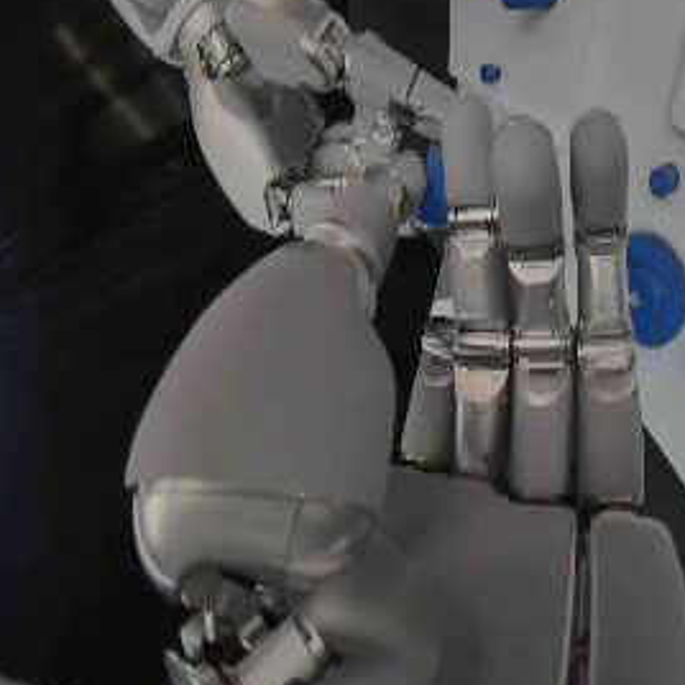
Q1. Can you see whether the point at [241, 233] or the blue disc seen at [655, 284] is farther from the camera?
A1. I'd go with the point at [241, 233].

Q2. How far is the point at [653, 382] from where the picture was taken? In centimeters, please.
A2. 18.3 cm or so.

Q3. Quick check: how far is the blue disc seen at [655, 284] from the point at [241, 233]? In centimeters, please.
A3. Close to 110.5 cm.

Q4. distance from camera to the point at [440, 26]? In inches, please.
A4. Maybe 11.5 in.

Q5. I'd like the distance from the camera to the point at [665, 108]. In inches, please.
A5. It's 4.5 in away.

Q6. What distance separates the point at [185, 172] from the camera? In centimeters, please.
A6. 136.8 cm, roughly.

